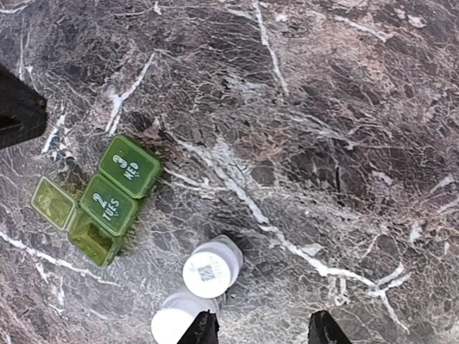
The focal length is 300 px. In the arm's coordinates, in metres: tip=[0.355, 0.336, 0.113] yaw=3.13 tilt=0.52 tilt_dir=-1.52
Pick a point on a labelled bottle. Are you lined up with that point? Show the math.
Labelled bottle: at (211, 269)
Where the gripper would land: (268, 262)
Error right in the image ≈ -0.028 m
Error up in the image ≈ 0.008 m (measured in the arm's xy plane; from this camera angle, the point appears below the landing spot)
Image right, in the arm's axes = (cos(yaw), sin(yaw)) = (cos(3.13), sin(3.13)) = (-1.000, 0.012)
Image up, in the arm's axes = (-sin(yaw), cos(yaw)) = (-0.012, -1.000)
Move = error right · image right + error up · image up = -0.028 · (-1.000, 0.012) + 0.008 · (-0.012, -1.000) = (0.028, -0.008) m
Goal = tip + move = (0.355, 0.336) + (0.028, -0.008) = (0.383, 0.328) m
Distance to move = √(0.028² + (-0.008)²) = 0.029 m
Lined up (within 0.02 m)? 0.029 ≥ 0.02, so no
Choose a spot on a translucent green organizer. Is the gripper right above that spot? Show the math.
Translucent green organizer: at (127, 165)
Where the gripper would land: (268, 262)
Error right in the image ≈ -0.089 m
Error up in the image ≈ 0.064 m
Image right, in the arm's axes = (cos(yaw), sin(yaw)) = (cos(3.13), sin(3.13)) = (-1.000, 0.012)
Image up, in the arm's axes = (-sin(yaw), cos(yaw)) = (-0.012, -1.000)
Move = error right · image right + error up · image up = -0.089 · (-1.000, 0.012) + 0.064 · (-0.012, -1.000) = (0.088, -0.065) m
Goal = tip + move = (0.355, 0.336) + (0.088, -0.065) = (0.443, 0.271) m
Distance to move = √(0.088² + (-0.065)²) = 0.109 m
Lined up (within 0.02 m)? 0.109 ≥ 0.02, so no
